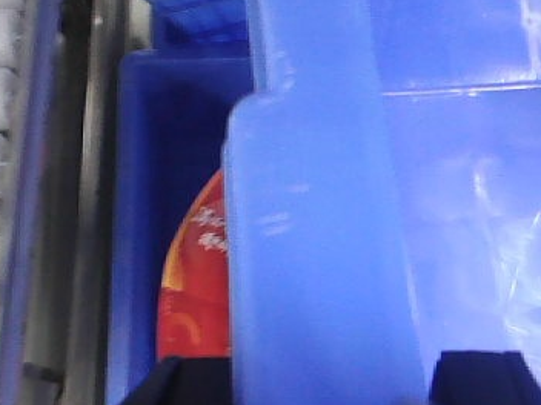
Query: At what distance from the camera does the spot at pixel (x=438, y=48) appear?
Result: Approx. 280 millimetres.
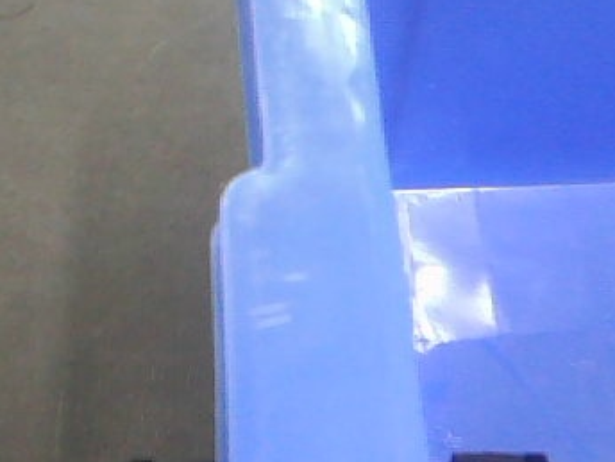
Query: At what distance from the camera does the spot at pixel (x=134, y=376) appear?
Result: Approx. 484 millimetres.
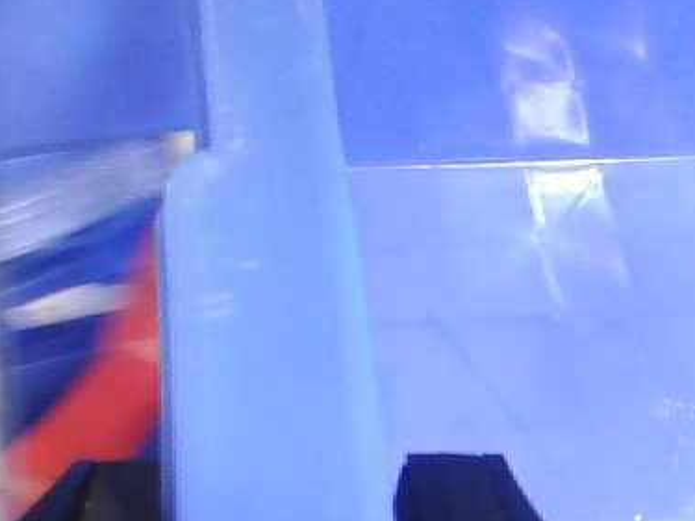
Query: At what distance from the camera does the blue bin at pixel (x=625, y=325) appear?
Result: Approx. 309 millimetres.
